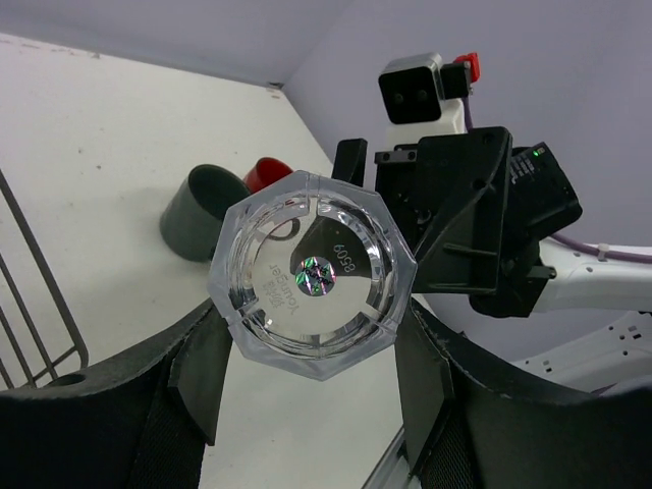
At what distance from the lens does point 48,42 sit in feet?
1.756

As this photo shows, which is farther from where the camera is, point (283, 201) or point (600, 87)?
point (600, 87)

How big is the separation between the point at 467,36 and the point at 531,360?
0.609 m

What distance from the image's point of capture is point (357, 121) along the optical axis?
36.22 inches

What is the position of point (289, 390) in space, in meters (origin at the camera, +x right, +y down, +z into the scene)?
(-0.052, 0.174, 0.481)

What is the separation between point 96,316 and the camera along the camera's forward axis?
37.6 centimetres

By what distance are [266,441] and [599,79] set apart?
0.763 metres

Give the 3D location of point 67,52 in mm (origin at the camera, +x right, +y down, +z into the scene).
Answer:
(-363, -268, 539)

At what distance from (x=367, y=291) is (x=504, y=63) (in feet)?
2.579

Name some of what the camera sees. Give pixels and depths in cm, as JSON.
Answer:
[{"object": "red mug", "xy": [267, 173], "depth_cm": 58.6}, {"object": "dark grey-green mug", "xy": [199, 214], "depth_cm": 43.2}]

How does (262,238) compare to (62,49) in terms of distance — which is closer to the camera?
(262,238)

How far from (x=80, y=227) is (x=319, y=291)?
0.396 meters

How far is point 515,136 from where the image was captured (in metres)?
0.754

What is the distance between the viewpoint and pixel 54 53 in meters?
0.522

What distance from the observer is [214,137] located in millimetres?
661

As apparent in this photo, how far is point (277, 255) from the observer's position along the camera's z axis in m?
0.118

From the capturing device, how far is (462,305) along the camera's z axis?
873mm

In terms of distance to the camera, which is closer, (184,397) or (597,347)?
(184,397)
